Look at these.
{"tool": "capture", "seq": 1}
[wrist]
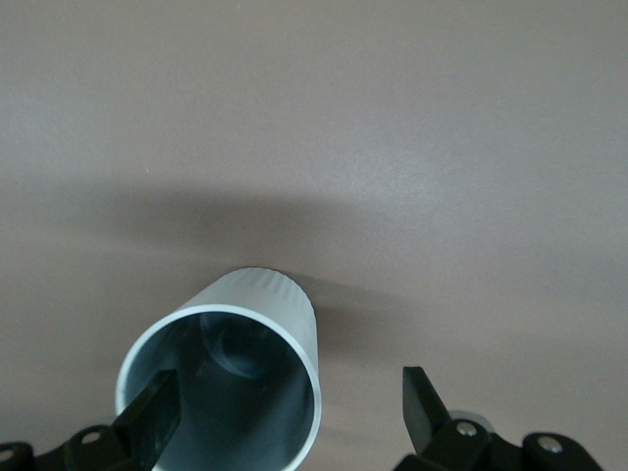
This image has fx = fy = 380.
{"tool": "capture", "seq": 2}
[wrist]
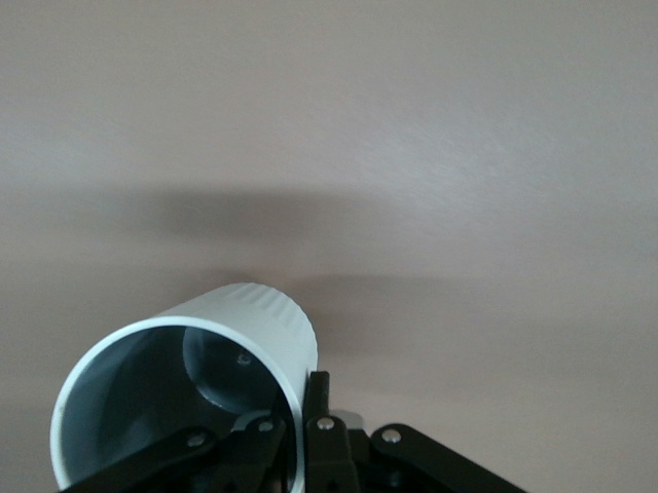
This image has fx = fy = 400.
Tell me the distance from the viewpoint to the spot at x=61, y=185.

9.8 inches

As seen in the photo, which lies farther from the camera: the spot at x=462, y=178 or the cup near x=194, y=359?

the spot at x=462, y=178

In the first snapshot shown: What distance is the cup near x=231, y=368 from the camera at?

8.9 inches

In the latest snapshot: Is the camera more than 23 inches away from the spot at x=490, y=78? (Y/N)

N

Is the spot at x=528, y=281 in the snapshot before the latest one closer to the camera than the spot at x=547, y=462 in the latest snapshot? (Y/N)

Y

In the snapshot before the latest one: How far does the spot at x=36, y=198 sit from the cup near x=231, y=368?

6.2 inches

